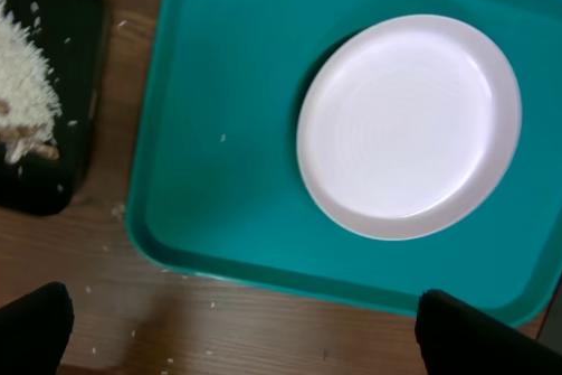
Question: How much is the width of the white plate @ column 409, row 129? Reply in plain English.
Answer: Measured across, the white plate @ column 409, row 129 comes to 19.7 centimetres.

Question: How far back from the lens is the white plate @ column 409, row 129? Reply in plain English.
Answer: The camera depth at the white plate @ column 409, row 129 is 31.8 centimetres.

